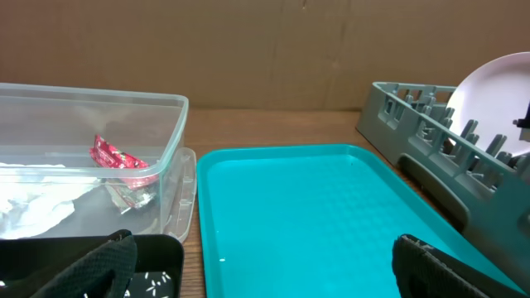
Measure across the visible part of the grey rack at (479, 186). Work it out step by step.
Physical size ≈ 13.6 cm
Edge pixels: (439, 201), (501, 134)
Apparent size = √((501 - 439)² + (201 - 134)²) = 91 px
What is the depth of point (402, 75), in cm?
65.7
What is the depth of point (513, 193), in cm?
29.7
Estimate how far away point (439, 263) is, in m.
0.072
